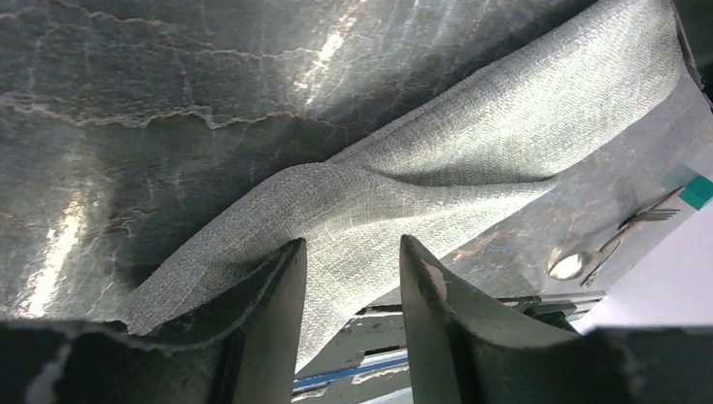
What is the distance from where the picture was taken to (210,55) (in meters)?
0.10

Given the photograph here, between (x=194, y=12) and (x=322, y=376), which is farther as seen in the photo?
(x=322, y=376)

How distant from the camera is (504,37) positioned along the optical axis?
144 mm

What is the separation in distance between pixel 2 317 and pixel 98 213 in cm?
4.2

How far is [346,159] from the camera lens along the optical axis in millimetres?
131

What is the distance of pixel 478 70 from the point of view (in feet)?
0.48

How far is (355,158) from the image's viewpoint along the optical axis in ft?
0.43

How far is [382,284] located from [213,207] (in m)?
0.08

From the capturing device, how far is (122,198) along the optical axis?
0.11 metres

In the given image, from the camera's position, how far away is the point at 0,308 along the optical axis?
0.366 ft

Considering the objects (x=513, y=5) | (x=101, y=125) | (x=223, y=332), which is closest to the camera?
(x=223, y=332)

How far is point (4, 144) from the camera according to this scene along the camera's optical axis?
0.280ft

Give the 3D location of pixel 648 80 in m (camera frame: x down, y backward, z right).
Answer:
(-0.055, -0.187, 0.132)

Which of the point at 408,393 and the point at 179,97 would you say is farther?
the point at 408,393

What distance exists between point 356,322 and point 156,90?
18.0cm

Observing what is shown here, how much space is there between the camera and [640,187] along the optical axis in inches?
14.92

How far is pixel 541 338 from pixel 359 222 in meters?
0.08

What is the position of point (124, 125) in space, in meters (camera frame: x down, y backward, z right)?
(-0.018, -0.096, -0.054)

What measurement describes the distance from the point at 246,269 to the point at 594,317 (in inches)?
32.62

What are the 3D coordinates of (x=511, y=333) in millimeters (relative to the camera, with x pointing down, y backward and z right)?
(21, -67, 25)

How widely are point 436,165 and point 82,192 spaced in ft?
0.34

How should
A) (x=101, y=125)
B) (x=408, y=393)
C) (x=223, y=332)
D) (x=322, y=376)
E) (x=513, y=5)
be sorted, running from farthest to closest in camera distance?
(x=408, y=393)
(x=322, y=376)
(x=513, y=5)
(x=101, y=125)
(x=223, y=332)

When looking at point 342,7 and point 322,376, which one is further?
point 322,376
